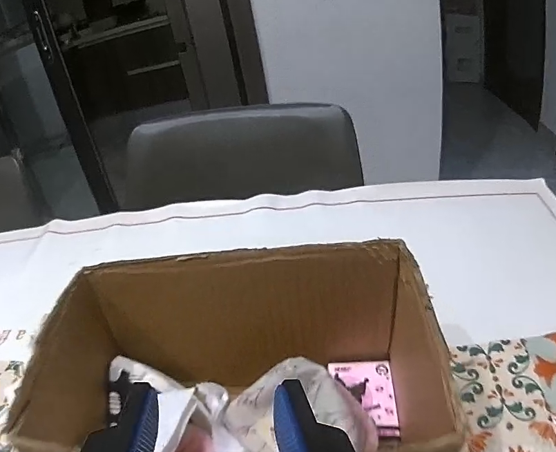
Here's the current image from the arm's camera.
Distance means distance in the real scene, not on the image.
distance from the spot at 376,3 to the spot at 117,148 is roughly 207.2 centimetres
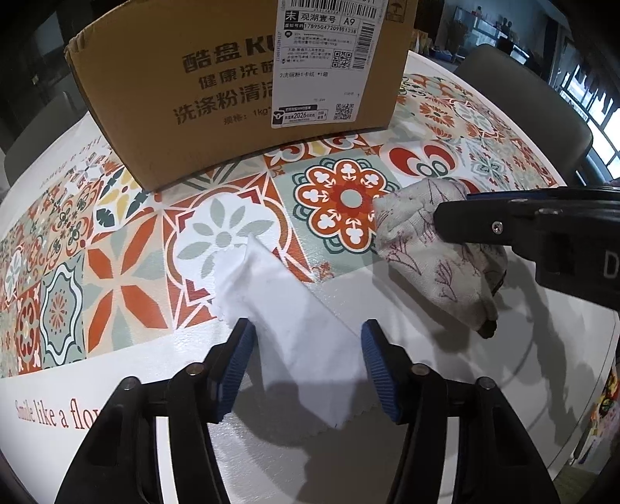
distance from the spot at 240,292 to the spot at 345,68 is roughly 16.7 centimetres
